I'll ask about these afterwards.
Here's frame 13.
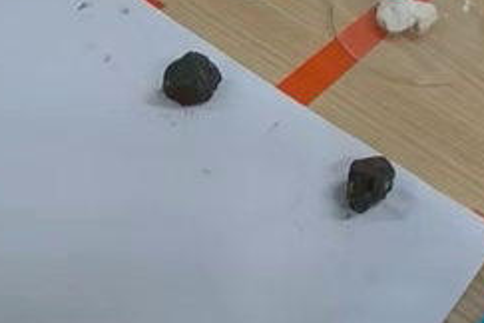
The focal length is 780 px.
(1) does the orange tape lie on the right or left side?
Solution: right
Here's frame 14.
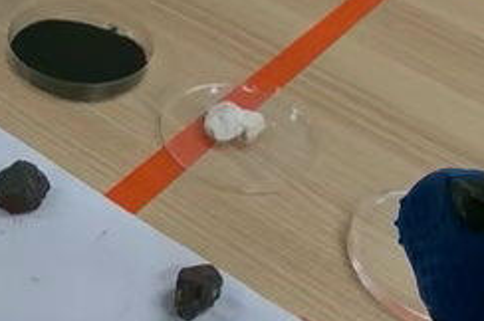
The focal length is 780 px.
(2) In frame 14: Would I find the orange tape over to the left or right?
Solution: left
